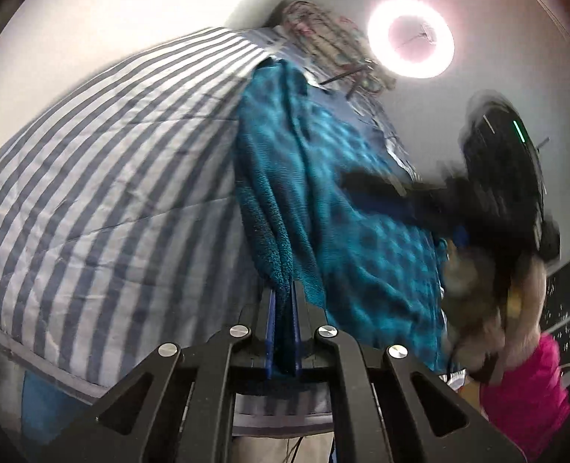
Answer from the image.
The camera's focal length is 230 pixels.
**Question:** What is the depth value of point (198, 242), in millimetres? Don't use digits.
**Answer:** One hundred seventy millimetres.

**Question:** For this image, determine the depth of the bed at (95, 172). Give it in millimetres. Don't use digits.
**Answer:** One hundred thirty-five millimetres.

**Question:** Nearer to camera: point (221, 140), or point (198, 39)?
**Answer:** Point (221, 140).

